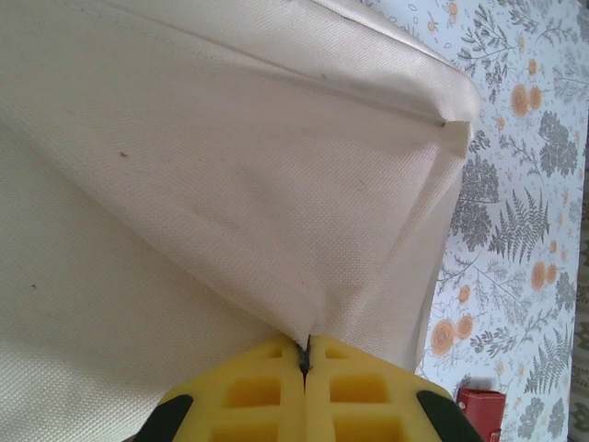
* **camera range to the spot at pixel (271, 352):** 82 millimetres
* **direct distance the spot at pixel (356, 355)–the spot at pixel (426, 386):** 16 millimetres
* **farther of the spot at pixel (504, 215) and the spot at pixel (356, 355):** the spot at pixel (504, 215)
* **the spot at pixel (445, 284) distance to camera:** 379 millimetres
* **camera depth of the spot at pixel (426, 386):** 64 millimetres
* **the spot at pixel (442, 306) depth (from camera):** 378 millimetres
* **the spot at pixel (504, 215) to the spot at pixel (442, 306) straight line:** 153 millimetres
